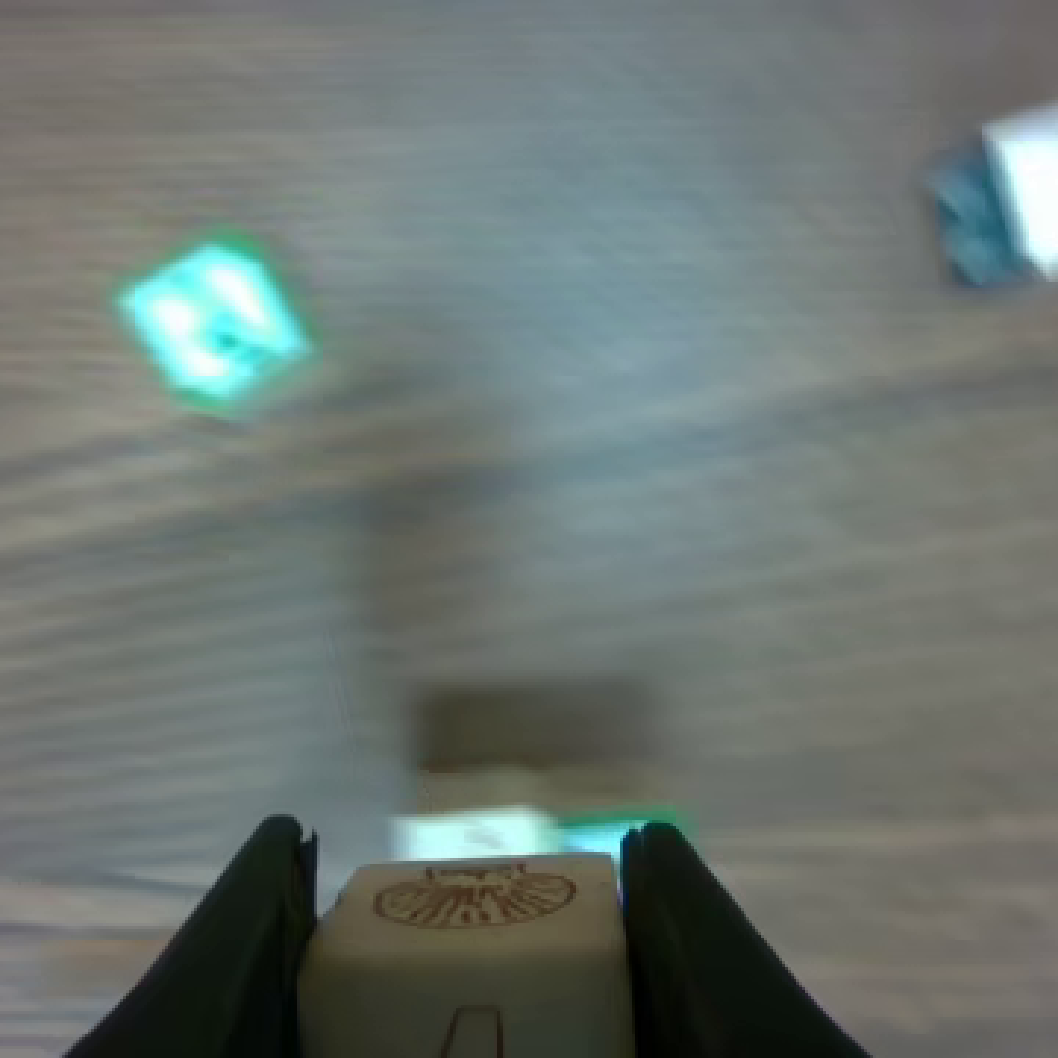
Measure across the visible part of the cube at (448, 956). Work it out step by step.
Real span ≈ 2.6 cm
Edge pixels: (307, 956), (624, 956)
Span in the image = 624 - 307 = 317 px
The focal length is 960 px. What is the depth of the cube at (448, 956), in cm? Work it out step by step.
Depth = focal length * real span / span in the image = 960 * 2.6 / 317 = 7.9 cm
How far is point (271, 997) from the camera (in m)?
0.073
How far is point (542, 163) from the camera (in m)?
0.226
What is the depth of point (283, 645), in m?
0.232
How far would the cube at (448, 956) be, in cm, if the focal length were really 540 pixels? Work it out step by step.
Depth = focal length * real span / span in the image = 540 * 2.6 / 317 = 4.4 cm
